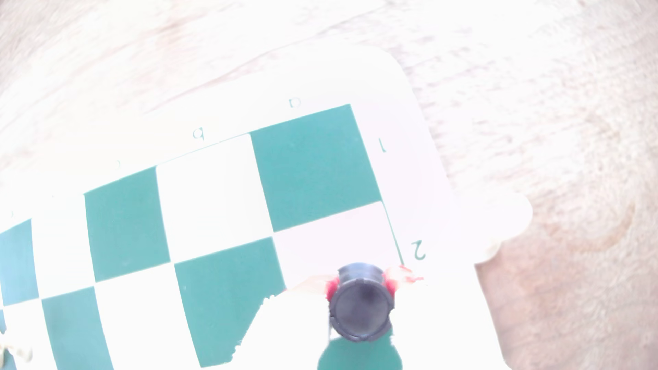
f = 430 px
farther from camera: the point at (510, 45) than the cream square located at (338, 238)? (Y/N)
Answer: Y
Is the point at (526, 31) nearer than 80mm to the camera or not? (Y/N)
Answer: N
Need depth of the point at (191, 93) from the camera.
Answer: 151mm
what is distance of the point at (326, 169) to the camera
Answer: 141mm
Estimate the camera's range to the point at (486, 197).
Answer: 139mm
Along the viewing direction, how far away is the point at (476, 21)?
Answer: 160mm
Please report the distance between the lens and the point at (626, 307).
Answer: 126mm
